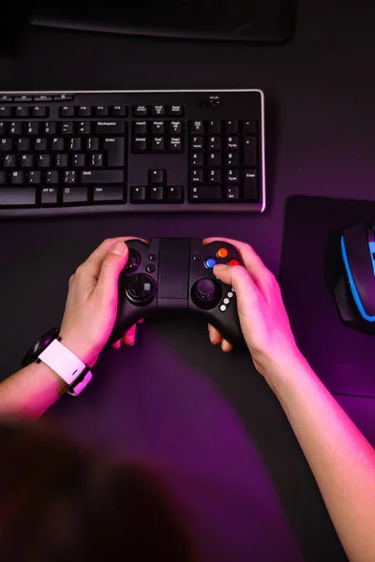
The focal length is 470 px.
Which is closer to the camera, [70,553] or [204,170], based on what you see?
[70,553]

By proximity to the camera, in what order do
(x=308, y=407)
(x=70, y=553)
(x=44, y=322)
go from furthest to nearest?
1. (x=44, y=322)
2. (x=308, y=407)
3. (x=70, y=553)

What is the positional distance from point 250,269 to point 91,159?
283mm

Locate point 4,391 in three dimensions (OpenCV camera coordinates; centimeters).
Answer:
(-24, 14, 61)

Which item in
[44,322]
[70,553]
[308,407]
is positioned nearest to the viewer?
[70,553]

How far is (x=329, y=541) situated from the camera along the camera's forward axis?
0.57 meters

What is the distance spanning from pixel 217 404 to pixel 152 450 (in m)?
0.10

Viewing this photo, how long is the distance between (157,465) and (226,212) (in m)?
0.36

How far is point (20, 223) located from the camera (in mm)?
711

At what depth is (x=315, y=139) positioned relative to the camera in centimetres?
73

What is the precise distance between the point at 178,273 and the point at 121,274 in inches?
3.0

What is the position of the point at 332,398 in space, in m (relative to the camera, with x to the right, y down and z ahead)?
(0.18, 0.14, 0.57)

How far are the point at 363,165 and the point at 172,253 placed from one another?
325mm

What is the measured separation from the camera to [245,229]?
2.29ft

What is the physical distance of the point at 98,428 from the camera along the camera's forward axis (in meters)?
0.62

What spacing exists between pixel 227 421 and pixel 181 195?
0.32 meters

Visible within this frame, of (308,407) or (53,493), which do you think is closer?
(53,493)

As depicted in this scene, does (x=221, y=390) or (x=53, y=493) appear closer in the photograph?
(x=53, y=493)

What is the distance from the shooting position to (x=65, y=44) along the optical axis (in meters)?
0.77

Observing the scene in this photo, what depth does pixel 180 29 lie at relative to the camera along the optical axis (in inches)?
29.4

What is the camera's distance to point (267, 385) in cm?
63

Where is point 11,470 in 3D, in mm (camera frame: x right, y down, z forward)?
(-159, 172, 427)

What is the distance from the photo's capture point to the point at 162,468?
60cm
